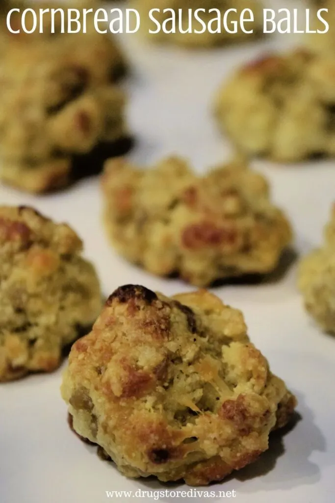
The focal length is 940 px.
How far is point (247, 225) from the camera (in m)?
0.223
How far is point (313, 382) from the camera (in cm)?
19.1
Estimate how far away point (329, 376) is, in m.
0.193
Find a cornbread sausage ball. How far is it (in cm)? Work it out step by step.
Position in the image: (173, 387)
Edges: (71, 349), (282, 425)
Size in the image = √((282 - 71)² + (425 - 349)²) = 224 px
Real size ≈ 4.0 cm
Distance from the camera = focal length · real size / size in the image = 940 · 4.0 / 224 = 16.8 cm
